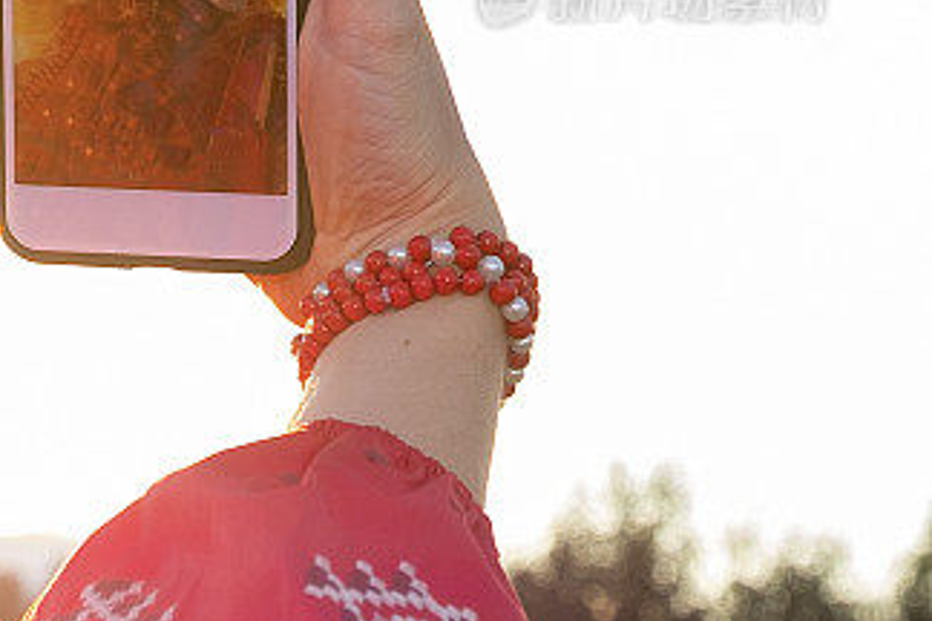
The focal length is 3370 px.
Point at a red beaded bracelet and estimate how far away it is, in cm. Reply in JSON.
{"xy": [424, 283], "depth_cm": 76.3}
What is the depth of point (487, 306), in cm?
76.3
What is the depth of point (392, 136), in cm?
79.9
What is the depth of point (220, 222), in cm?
81.3
